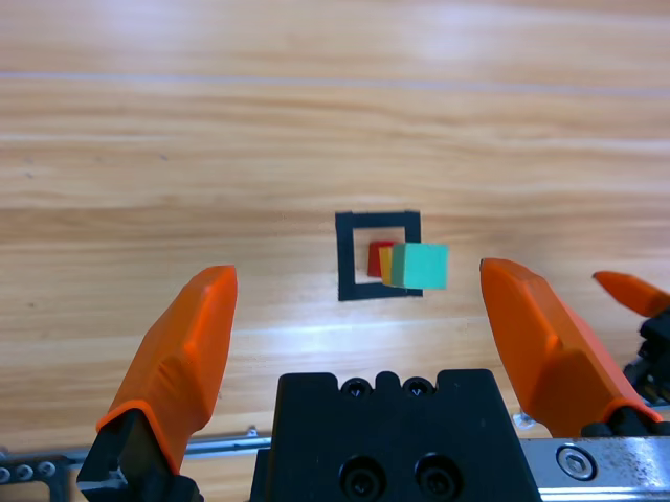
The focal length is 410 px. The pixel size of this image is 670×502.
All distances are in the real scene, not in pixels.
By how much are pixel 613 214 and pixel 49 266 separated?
2.184ft

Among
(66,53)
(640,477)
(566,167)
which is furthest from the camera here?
(566,167)

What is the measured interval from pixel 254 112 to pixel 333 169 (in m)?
0.109

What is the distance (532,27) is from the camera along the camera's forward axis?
509mm

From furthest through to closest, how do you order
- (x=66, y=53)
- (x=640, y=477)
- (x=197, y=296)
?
(x=66, y=53) → (x=197, y=296) → (x=640, y=477)

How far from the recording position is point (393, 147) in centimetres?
48.3

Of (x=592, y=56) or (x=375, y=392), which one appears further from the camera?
(x=592, y=56)

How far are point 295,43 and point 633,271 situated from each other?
50.6 cm

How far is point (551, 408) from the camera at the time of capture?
0.100 meters

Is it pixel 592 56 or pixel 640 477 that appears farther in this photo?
pixel 592 56

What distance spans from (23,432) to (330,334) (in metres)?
0.335

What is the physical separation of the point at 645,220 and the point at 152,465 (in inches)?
24.82

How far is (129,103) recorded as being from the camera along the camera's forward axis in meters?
0.445

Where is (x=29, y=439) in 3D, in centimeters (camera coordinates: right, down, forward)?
(-31.6, 19.3, 42.3)

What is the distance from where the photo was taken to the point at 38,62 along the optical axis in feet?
1.421

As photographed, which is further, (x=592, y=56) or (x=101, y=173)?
(x=592, y=56)

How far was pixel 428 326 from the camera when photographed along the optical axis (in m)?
0.484

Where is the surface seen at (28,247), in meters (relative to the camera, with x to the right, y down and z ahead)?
(-0.320, -0.007, 0.428)

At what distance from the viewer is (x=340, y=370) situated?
469 mm

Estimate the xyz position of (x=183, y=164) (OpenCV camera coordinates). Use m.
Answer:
(-0.165, -0.098, 0.451)

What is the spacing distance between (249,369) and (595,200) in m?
0.471

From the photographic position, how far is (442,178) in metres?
0.490

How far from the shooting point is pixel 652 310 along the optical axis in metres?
0.346
